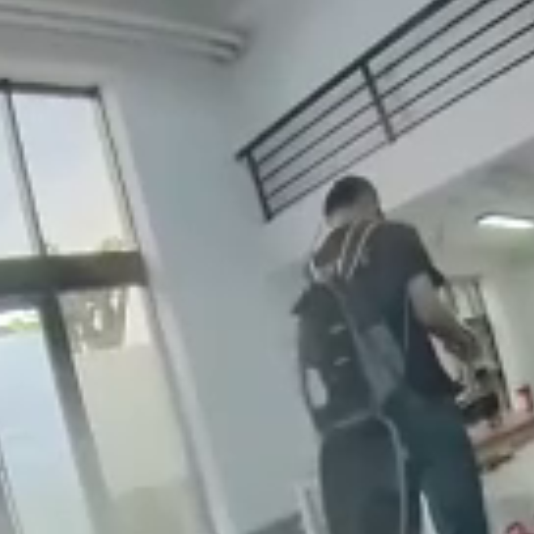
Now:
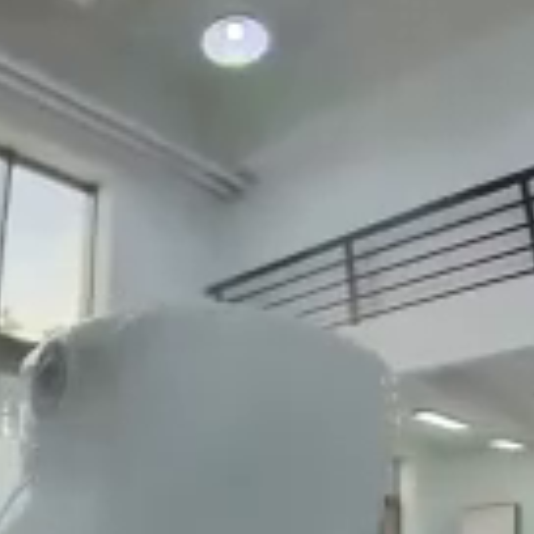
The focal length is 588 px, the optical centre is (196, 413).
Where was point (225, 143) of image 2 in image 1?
[210, 4]
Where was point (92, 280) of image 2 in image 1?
[121, 179]
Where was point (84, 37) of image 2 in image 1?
out of view
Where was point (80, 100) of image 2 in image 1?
[53, 7]
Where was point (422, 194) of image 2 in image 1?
out of view
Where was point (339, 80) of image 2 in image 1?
out of view
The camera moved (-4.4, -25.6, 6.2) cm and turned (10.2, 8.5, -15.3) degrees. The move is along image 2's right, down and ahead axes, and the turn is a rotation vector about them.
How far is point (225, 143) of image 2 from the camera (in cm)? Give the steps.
In image 1: (210, 4)
Lens distortion: too large to triangulate
Estimated depth ~ 795.1 cm
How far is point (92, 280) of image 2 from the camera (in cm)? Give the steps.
In image 1: (121, 179)
Lens distortion: too large to triangulate
Estimated depth ~ 697.9 cm
